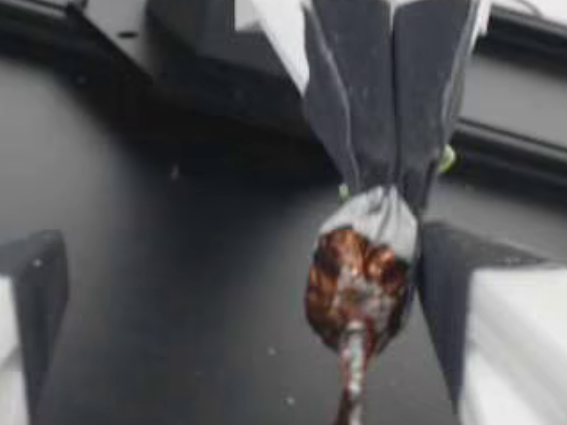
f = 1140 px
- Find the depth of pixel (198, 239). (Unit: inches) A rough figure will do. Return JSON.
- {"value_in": 19}
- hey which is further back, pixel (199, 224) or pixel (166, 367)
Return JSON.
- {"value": "pixel (199, 224)"}
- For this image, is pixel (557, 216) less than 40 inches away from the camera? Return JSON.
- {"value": true}
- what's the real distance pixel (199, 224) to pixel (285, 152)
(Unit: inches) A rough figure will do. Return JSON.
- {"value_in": 3}
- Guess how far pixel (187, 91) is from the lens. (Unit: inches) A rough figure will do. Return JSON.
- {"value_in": 21}
